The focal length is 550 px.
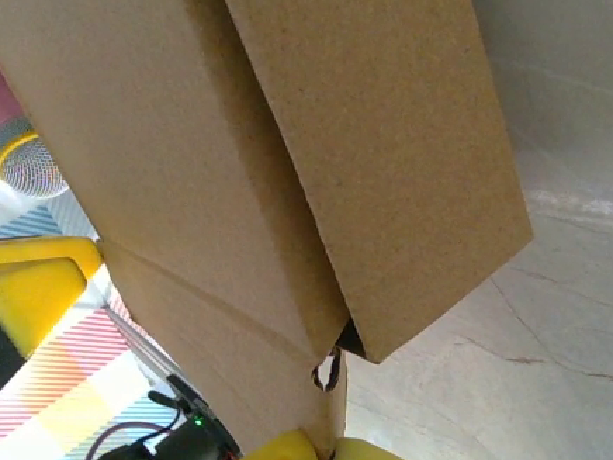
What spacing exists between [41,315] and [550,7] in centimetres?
19.8

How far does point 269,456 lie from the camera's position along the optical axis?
0.264 ft

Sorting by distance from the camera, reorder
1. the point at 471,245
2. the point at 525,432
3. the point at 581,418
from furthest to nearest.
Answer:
the point at 525,432
the point at 581,418
the point at 471,245

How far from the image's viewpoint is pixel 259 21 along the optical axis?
0.222ft

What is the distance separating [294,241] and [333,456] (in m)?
0.033

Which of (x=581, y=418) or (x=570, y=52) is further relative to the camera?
(x=581, y=418)

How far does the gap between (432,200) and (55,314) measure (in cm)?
17.9

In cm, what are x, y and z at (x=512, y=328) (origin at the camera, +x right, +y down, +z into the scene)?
(5.4, 2.6, 14.2)

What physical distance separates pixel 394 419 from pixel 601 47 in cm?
18.1

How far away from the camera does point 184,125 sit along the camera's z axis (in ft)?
0.282

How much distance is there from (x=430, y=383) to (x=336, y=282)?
12.5 centimetres

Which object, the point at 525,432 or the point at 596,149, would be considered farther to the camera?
the point at 525,432

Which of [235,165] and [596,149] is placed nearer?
[235,165]

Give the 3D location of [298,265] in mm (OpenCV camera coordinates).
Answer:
(-1, 5, 79)

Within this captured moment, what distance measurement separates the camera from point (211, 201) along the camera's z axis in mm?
92

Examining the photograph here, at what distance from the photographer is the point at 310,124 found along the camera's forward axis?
7.3 centimetres

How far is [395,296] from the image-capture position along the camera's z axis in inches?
3.31

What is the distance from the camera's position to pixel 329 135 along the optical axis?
0.075 meters

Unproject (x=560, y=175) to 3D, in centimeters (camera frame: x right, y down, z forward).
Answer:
(5.0, -1.1, 10.7)

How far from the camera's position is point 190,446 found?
560 mm

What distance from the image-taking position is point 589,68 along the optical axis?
3.63 inches

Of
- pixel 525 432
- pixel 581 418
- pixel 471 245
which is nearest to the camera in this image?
pixel 471 245
